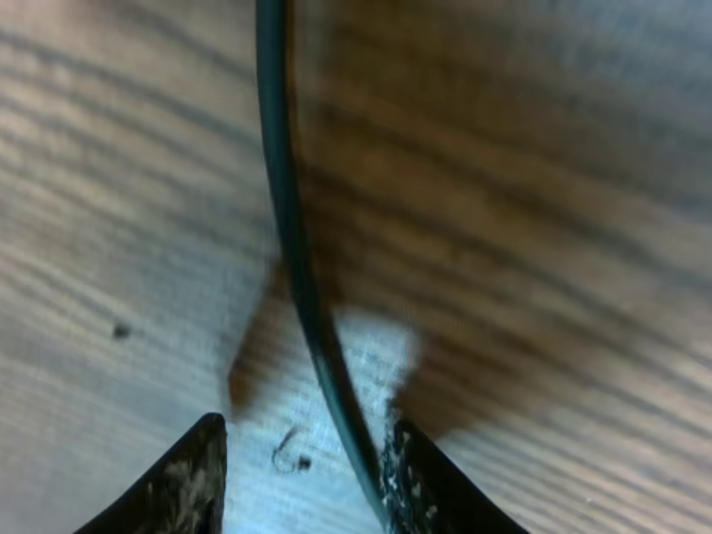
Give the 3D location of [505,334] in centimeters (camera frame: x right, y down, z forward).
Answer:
(2.5, 1.1, 8.4)

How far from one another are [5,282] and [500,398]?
99 millimetres

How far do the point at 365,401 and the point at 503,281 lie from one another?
1.37 inches

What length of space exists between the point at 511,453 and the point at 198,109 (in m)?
0.084

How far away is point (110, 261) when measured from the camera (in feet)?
0.282

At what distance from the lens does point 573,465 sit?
95mm

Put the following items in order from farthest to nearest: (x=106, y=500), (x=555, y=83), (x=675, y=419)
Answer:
(x=106, y=500) → (x=675, y=419) → (x=555, y=83)

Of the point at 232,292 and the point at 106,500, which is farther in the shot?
the point at 106,500

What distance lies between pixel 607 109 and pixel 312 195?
4.3 cm

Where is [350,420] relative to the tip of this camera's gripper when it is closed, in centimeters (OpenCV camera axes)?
(0.9, -0.4, 0.0)

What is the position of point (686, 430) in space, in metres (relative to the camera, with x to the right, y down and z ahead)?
(0.057, 0.029, 0.089)

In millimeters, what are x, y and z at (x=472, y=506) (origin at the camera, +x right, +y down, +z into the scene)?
(14, 30, 62)

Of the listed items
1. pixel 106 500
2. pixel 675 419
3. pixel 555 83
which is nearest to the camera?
pixel 555 83

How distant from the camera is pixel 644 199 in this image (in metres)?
0.073

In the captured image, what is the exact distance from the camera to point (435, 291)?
0.082m

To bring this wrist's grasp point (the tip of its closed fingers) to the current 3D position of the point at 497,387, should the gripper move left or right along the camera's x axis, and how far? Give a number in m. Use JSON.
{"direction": "right", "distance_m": 0.035}

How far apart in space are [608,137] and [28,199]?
95 mm

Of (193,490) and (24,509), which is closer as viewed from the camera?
(193,490)

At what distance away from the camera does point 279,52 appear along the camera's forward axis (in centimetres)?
6.7

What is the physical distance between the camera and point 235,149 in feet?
0.245

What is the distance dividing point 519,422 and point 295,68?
0.073 m

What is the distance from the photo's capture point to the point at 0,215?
0.084 meters

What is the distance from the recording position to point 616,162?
71 mm

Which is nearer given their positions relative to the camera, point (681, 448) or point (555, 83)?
point (555, 83)

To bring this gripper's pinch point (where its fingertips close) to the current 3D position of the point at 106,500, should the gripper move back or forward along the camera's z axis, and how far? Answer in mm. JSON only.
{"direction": "forward", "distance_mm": 22}

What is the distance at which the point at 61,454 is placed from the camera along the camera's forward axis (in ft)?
0.363

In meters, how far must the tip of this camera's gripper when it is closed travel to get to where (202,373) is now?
0.024
